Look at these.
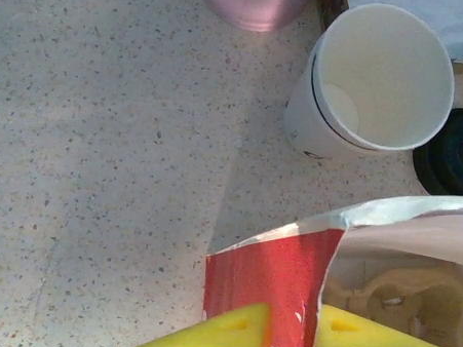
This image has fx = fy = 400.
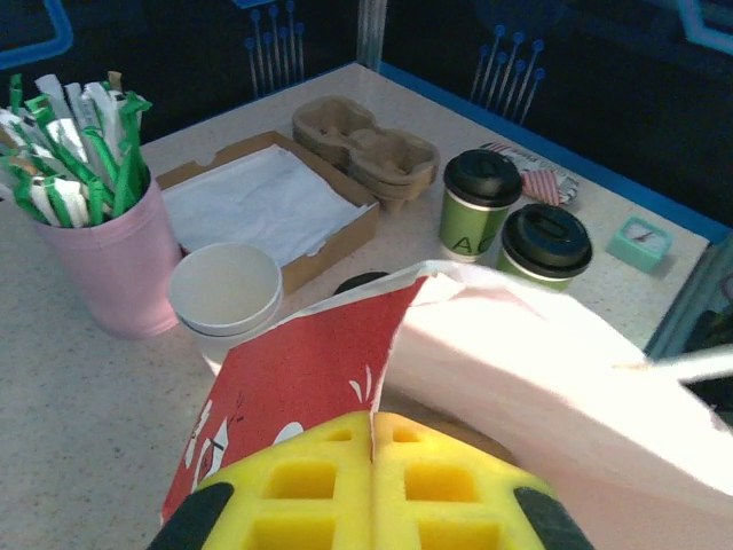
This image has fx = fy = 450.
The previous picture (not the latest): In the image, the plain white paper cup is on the right.
